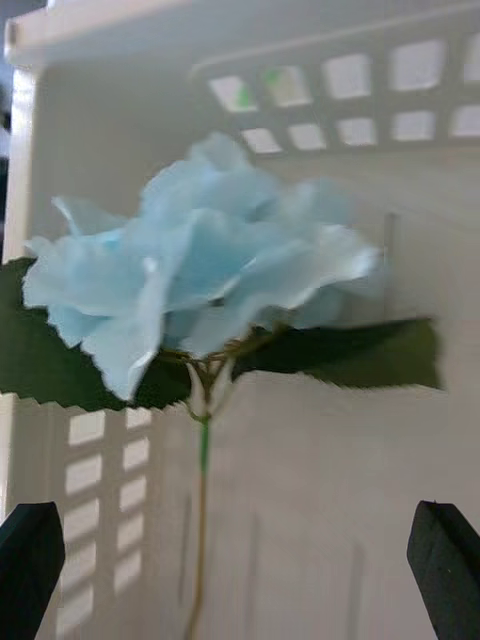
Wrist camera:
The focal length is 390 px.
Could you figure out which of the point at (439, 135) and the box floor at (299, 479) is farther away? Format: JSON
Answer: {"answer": "box floor at (299, 479)"}
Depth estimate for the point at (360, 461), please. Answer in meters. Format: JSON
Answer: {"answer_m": 0.212}
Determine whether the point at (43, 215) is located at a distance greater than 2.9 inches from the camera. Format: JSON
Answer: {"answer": true}
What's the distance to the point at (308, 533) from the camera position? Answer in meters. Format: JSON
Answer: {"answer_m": 0.223}
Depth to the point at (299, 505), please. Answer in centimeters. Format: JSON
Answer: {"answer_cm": 22.5}
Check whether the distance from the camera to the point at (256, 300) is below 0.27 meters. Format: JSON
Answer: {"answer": true}
